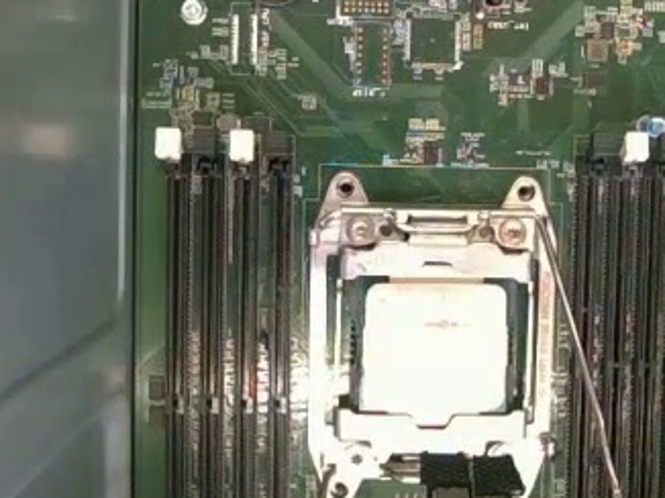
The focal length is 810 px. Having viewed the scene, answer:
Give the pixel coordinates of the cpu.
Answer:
(433, 356)

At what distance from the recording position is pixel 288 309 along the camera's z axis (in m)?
0.255

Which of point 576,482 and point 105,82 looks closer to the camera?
point 105,82

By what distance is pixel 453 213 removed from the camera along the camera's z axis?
0.246 m

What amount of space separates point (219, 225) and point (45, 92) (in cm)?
7.7

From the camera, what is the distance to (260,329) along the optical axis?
25.6 centimetres

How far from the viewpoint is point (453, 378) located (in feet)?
0.818

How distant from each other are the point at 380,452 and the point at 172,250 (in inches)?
3.51

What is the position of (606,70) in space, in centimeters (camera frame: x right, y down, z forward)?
(8.7, -5.6, 24.4)

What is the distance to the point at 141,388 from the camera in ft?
0.850

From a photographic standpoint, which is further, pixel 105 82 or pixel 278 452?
pixel 278 452

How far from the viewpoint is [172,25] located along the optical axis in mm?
247

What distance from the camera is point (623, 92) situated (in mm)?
245

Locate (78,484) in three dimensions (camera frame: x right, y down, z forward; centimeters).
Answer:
(-6.8, 6.4, 23.4)

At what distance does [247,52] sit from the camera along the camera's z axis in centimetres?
24.7

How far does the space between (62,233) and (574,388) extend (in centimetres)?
15.8

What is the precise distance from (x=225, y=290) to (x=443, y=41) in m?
0.102
